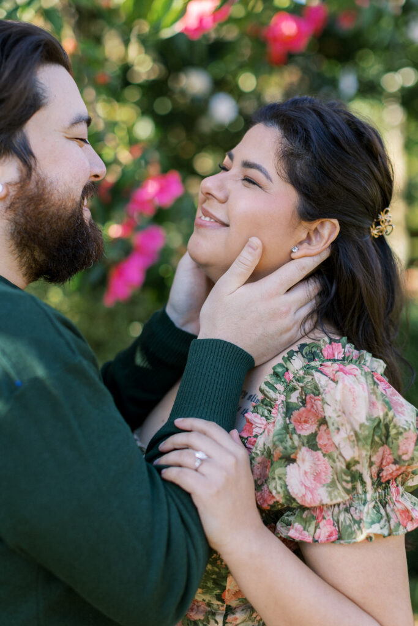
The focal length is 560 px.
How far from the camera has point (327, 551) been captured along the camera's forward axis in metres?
1.34

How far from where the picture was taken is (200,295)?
7.62 ft

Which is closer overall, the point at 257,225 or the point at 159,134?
the point at 257,225

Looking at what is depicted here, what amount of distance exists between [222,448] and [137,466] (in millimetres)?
238

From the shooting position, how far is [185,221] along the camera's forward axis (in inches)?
134

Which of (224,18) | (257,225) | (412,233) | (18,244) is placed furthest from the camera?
(412,233)

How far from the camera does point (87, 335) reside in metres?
4.12

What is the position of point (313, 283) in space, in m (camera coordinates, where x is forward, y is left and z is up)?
(1.91, -0.35, 0.10)

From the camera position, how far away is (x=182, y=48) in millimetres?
3686

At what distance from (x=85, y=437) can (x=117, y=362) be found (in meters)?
1.33

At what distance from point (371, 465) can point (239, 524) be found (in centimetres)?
35

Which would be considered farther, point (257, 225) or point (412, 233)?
point (412, 233)

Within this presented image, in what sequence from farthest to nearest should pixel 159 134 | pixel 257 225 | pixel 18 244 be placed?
pixel 159 134, pixel 257 225, pixel 18 244

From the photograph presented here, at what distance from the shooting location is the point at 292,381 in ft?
4.96

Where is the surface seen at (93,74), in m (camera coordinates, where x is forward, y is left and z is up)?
(3.07, 0.63, 1.31)

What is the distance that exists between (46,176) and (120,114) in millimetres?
2529

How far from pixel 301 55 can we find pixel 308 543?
4413 millimetres

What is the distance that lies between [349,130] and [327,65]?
366cm

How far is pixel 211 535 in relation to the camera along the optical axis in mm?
1255

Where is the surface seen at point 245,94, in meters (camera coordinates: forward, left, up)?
(4.68, -0.31, 1.83)

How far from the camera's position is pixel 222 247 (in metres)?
1.92

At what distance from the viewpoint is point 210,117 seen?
480 centimetres

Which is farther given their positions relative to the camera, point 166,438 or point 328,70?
point 328,70
